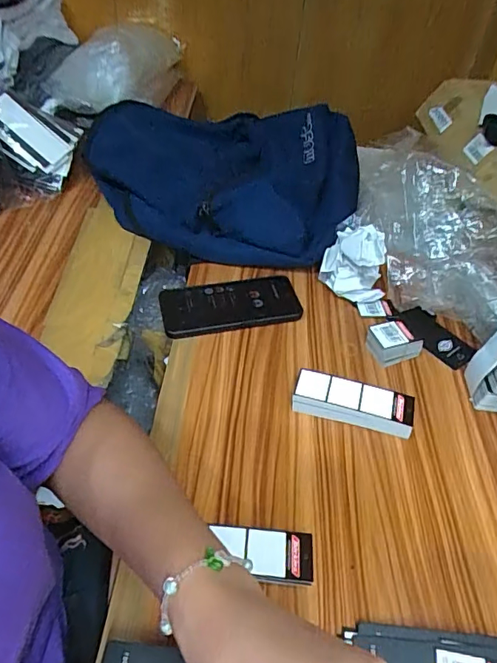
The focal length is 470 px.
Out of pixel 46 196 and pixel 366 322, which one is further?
pixel 46 196

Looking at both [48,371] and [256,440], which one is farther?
[256,440]

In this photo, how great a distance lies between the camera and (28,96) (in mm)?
833

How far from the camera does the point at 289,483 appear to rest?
44.3 centimetres

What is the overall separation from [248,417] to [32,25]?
86.6 cm

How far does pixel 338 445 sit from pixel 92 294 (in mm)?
360

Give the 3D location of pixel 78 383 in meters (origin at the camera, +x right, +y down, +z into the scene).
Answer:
(-0.127, 0.039, 0.355)

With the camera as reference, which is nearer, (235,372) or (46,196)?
(235,372)

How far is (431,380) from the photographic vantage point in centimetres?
54.8

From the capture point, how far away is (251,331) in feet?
1.898

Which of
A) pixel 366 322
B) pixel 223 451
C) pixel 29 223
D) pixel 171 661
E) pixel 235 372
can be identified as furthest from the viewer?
pixel 29 223

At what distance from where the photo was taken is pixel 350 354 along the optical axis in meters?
0.569

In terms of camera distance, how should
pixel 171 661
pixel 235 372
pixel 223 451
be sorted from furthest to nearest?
pixel 235 372 > pixel 223 451 > pixel 171 661

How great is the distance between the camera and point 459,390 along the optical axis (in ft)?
1.773

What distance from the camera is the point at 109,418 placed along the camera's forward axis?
1.169ft

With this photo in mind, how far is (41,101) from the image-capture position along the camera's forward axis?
835mm

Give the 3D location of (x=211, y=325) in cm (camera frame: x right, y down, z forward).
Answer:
(-4.5, -0.7, 56.6)

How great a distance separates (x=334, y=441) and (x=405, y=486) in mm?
78

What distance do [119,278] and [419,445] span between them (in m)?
0.424

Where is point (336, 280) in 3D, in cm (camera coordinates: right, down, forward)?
(11.7, -6.7, 62.5)

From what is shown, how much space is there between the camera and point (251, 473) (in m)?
0.450

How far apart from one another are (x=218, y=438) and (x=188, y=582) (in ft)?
0.804

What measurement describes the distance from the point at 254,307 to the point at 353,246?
14.2 centimetres
